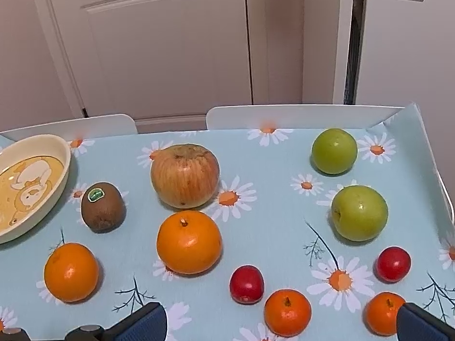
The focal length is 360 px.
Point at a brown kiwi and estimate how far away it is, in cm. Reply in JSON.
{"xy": [103, 207], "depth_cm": 35.7}
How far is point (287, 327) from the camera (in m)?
0.28
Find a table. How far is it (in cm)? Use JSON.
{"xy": [33, 310], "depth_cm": 30.8}
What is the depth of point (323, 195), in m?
0.41
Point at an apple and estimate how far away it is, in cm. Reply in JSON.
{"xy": [185, 181], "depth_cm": 35.3}
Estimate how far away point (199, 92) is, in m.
1.40
